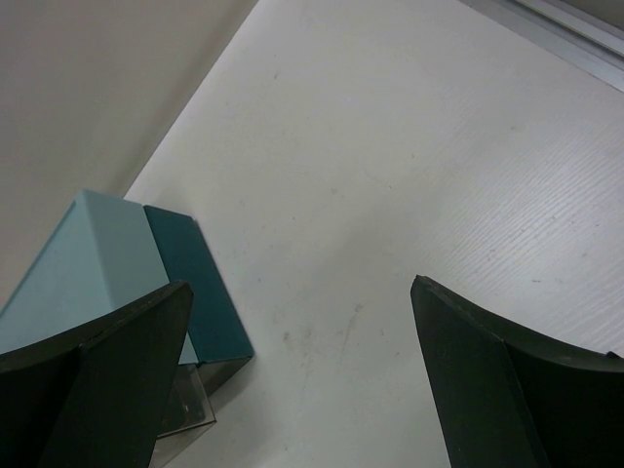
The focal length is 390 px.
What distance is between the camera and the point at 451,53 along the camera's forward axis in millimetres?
380

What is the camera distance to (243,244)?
50.1 centimetres

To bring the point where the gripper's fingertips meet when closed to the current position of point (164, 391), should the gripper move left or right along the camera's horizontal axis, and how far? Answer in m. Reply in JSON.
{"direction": "left", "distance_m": 0.042}

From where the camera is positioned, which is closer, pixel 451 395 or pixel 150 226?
pixel 451 395

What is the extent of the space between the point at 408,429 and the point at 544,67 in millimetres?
337

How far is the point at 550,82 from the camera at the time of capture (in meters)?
0.322

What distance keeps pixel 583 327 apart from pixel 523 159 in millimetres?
141

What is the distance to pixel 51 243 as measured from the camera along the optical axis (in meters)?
0.466

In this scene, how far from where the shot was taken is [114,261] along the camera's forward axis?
397 millimetres

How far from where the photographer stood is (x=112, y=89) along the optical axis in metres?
0.595

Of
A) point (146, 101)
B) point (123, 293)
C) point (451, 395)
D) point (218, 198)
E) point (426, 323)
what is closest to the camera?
point (451, 395)

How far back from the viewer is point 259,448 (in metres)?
0.430

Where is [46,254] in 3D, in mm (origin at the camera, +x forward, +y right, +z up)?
(468, -329, -22)

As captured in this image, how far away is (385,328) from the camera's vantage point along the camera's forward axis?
0.369 metres

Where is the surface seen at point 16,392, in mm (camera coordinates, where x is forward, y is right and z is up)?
(62, -49, -25)

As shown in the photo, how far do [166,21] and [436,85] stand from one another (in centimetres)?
42.0

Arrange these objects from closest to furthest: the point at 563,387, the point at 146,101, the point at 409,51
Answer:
the point at 563,387, the point at 409,51, the point at 146,101

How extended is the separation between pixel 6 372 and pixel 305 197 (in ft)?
1.310

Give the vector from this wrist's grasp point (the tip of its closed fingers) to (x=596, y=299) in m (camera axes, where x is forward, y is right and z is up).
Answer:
(0.129, 0.212, -0.027)

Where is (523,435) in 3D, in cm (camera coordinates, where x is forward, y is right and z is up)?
(7.1, 3.9, -3.7)

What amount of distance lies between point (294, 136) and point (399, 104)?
138 mm

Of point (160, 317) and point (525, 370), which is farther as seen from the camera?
point (160, 317)

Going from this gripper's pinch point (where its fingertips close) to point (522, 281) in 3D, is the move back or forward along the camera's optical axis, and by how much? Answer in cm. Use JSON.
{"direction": "forward", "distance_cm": 15.9}

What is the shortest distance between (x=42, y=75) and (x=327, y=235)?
0.464m

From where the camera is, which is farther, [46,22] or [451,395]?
[46,22]

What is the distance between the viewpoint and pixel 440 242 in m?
0.353

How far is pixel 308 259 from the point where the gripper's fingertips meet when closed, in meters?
0.287
